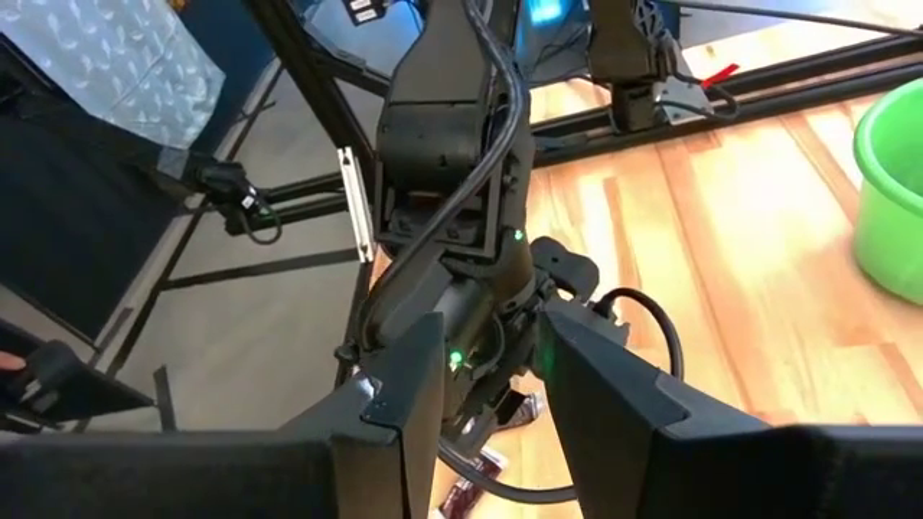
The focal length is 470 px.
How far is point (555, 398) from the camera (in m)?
0.095
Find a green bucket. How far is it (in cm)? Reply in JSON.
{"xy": [889, 131], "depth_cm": 36.4}
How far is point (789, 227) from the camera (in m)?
0.461
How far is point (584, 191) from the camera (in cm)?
58.0
